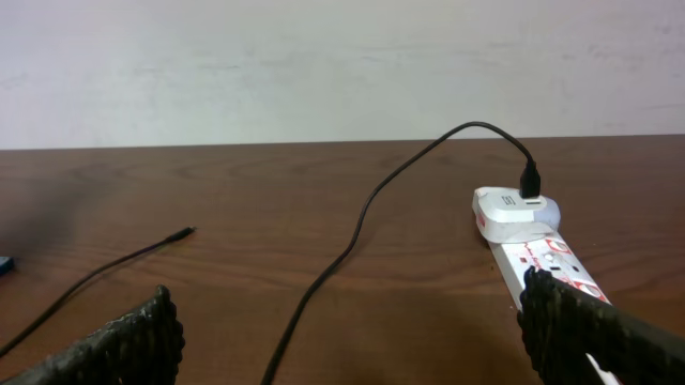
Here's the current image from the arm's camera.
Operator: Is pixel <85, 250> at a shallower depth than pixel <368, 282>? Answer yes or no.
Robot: no
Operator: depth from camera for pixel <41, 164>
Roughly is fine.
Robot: Depth: 63 centimeters.
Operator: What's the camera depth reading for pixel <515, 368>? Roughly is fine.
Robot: Pixel <515, 368> sits about 25 centimeters away.
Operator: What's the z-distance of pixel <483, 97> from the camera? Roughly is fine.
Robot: Depth: 56 centimeters.
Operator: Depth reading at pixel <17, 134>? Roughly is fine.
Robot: Approximately 69 centimeters.
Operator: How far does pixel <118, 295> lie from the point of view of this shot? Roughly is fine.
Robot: About 34 centimeters.
